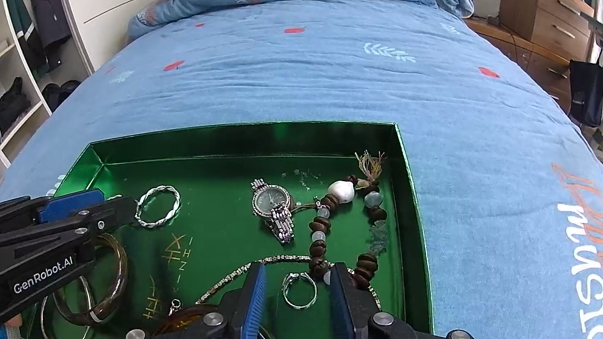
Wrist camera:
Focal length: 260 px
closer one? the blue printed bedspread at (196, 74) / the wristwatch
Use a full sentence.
Of the blue printed bedspread and the wristwatch, the camera is closer to the wristwatch.
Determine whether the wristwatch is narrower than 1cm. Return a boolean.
False
